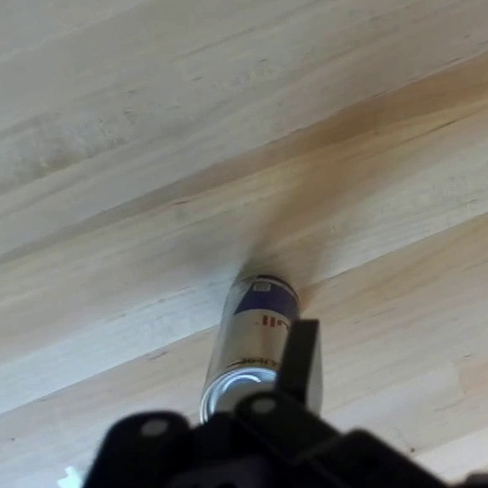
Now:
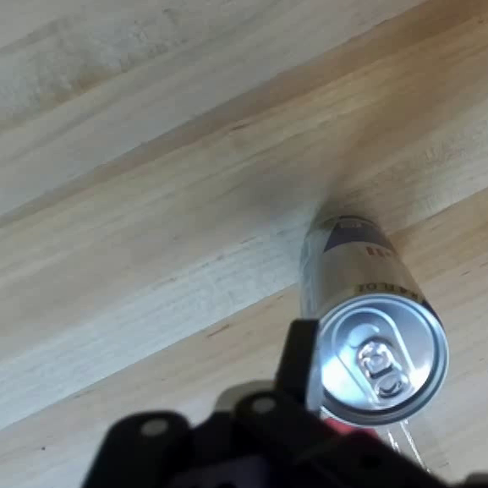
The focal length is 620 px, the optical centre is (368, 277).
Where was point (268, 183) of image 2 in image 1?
[202, 246]
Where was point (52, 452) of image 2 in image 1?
[19, 442]
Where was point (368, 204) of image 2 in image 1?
[282, 265]
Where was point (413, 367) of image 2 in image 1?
hidden
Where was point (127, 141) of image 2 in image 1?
[90, 209]
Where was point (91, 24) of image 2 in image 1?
[65, 120]
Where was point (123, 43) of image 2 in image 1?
[90, 135]
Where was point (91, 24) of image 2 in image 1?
[66, 120]
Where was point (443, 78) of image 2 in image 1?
[345, 174]
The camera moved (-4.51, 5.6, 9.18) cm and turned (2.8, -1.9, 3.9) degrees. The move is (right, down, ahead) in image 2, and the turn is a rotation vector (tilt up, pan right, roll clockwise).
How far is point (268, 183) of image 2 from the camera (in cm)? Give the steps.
Same point in image 1: (202, 246)
Lens distortion: small
Corrected for the turn = (202, 246) rotated by (-2.8, 1.9, -3.9) degrees = (223, 287)
Disparity in y = 287 - 183 = 104 px
Pixels from centre = 287 - 277 = 10 px
Depth = (focal length * move down - pixels from centre * move ahead) / disparity = (620 * 5.6 - 10 * 9.18) / 104 = (3472 - 91.8) / 104 = 3380.2 / 104 = 32.5 cm
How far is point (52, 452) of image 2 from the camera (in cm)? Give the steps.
Same point in image 1: (19, 442)
Lens distortion: small
Corrected for the turn = (19, 442) rotated by (-2.8, 1.9, -3.9) degrees = (53, 494)
Disparity in y = 494 - 452 = 42 px
Pixels from centre = 494 - 277 = 217 px
Depth = (focal length * move down - pixels from centre * move ahead) / disparity = (620 * 5.6 - 217 * 9.18) / 42 = (3472 - 1992.06) / 42 = 1479.94 / 42 = 35.2 cm
